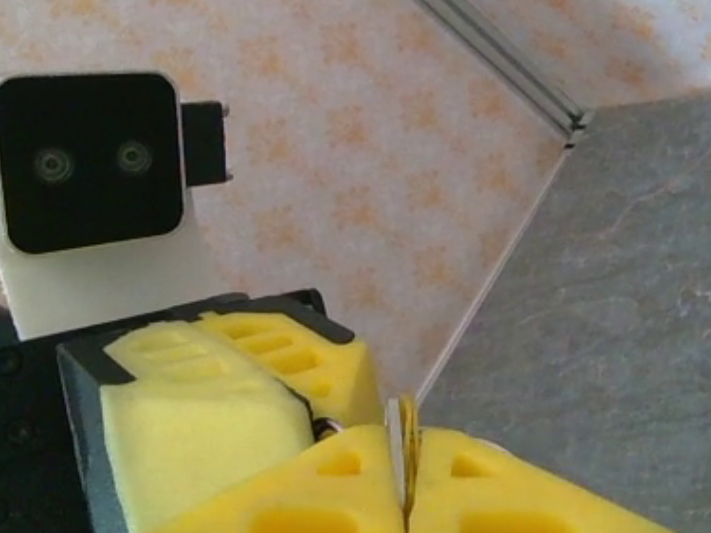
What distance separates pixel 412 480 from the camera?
0.08m

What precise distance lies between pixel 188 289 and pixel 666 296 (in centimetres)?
49.6

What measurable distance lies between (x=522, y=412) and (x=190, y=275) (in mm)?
521

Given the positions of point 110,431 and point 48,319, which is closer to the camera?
point 110,431

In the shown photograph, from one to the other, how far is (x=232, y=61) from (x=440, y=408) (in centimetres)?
42.7

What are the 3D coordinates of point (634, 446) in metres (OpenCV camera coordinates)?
(0.202, 0.130, 0.537)

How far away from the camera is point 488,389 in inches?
28.50

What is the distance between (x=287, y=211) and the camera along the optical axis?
83.5 centimetres

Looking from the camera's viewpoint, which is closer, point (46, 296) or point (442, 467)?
point (442, 467)

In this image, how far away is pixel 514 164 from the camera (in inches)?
36.37

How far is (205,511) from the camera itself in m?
0.07

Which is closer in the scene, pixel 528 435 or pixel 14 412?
pixel 14 412

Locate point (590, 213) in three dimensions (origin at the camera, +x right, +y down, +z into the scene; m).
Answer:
(0.242, -0.054, 0.745)

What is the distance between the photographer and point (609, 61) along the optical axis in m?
0.78

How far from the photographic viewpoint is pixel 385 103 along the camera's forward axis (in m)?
0.86

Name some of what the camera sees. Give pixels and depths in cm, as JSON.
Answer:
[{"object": "keys", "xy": [404, 437], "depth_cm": 8.8}]

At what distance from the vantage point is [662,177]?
68.1 cm

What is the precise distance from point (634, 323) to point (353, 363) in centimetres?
52.2
